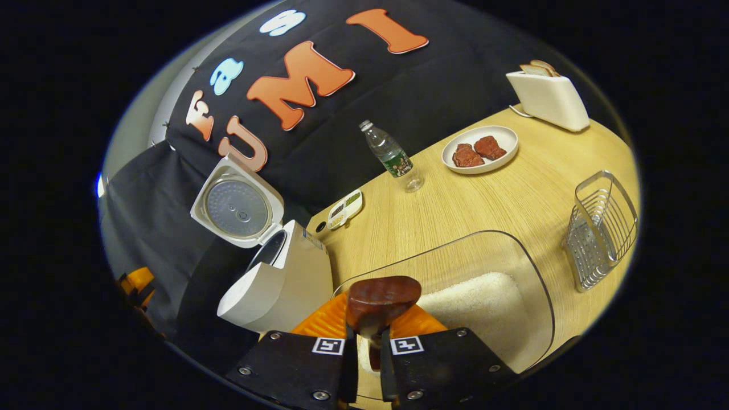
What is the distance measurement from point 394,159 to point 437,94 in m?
0.340

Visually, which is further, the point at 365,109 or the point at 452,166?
the point at 365,109

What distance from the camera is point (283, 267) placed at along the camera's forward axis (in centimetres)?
22.7

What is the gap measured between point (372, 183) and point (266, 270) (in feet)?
1.779

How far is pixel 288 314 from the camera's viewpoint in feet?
0.620

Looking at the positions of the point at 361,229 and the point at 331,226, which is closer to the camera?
the point at 361,229

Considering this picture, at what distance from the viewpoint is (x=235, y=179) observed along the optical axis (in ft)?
1.099

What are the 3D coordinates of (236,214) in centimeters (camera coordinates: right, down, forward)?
(-32.9, 1.6, 38.7)

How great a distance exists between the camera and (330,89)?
0.472 meters

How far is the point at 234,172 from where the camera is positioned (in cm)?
32.2

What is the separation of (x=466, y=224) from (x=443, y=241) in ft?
0.161

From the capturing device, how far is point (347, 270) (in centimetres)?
38.0

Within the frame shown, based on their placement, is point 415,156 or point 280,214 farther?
point 415,156

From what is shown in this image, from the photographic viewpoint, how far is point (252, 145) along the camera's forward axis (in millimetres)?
631

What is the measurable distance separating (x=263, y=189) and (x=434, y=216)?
14.58 inches

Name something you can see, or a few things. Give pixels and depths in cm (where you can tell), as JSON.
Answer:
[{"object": "clear rice container", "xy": [484, 296]}, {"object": "counter", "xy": [512, 200], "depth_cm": 21.6}, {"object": "water bottle", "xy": [392, 156]}, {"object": "small divided dish", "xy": [345, 208], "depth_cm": 62.9}, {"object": "wire chopstick holder", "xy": [601, 228]}, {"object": "toaster", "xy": [546, 97]}]

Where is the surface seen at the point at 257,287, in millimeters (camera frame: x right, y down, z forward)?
(-128, 105, 171)

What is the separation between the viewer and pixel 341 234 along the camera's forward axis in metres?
0.535
